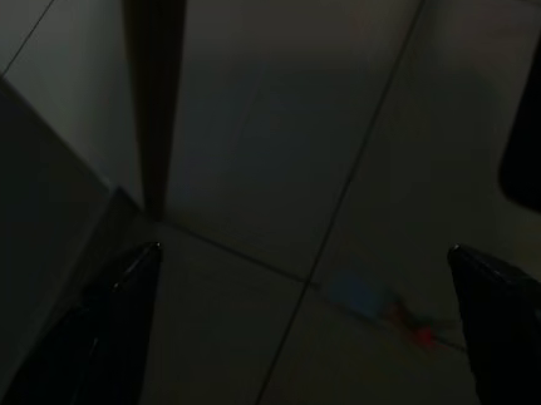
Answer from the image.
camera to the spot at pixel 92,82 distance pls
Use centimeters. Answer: 82.0
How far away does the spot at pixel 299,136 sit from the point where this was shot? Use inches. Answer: 31.7
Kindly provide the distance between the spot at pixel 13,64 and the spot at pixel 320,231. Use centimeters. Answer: 58.3
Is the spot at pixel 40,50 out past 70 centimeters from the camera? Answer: Yes.
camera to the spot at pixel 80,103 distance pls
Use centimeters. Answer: 81.1
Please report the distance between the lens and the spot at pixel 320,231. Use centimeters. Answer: 75.8
